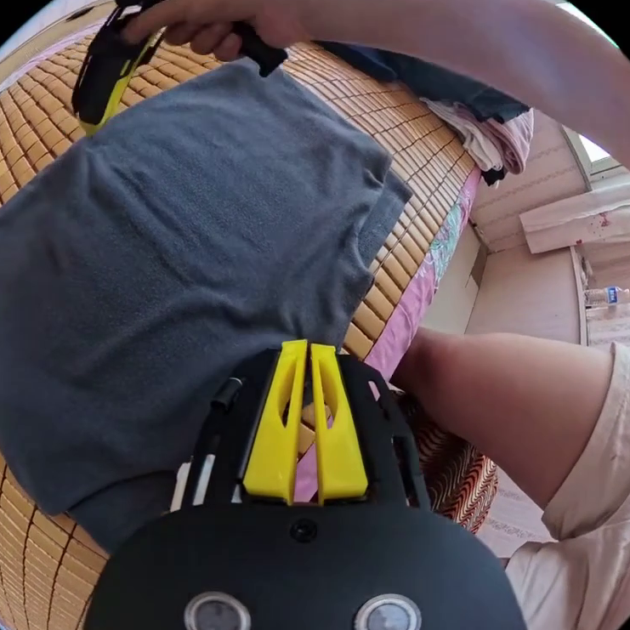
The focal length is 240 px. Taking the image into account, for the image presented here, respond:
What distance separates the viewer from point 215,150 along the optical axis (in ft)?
0.407

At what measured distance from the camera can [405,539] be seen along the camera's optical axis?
37mm

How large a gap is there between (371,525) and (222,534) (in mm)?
35

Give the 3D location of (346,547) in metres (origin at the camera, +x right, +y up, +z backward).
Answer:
(0.007, -0.051, -0.037)

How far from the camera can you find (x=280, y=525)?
0.134ft

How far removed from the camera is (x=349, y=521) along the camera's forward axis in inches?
1.66

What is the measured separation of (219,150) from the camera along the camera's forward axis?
12.6 centimetres

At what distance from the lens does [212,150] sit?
0.123 m

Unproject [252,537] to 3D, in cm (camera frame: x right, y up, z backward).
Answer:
(-1.5, -5.0, -3.8)

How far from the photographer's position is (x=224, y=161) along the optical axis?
0.420ft

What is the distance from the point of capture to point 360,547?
36 millimetres

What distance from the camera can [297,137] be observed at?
156mm

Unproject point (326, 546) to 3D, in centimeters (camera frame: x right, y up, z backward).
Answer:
(0.3, -5.0, -3.7)
